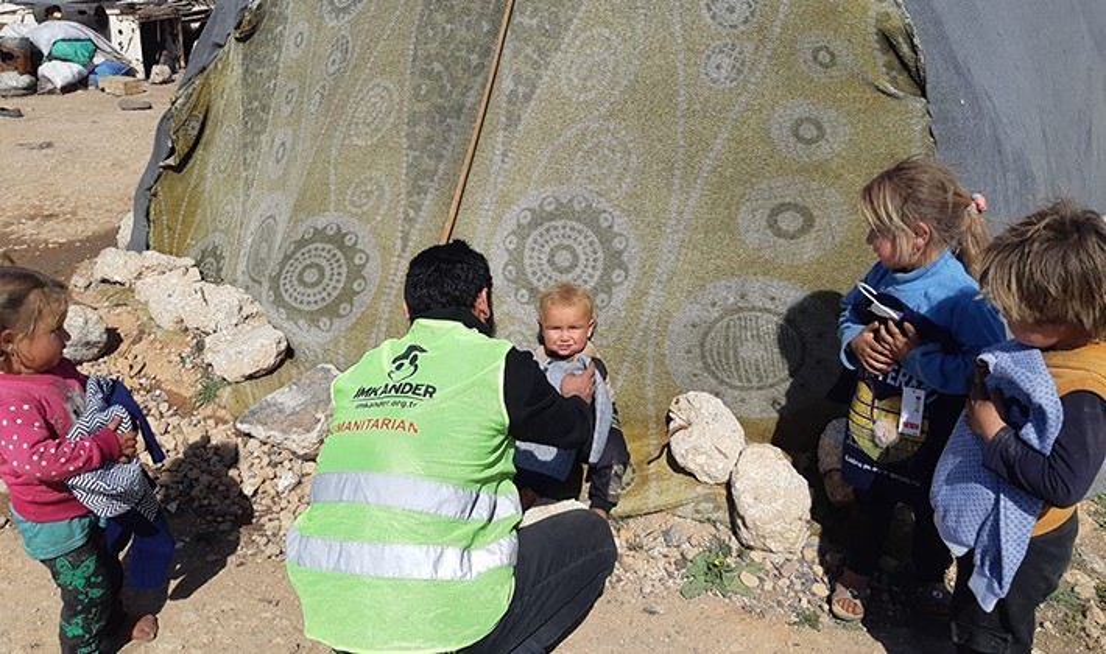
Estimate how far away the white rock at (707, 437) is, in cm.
352.5
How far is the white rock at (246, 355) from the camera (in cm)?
416.8
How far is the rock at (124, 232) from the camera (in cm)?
572.3
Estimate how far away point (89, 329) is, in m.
4.492
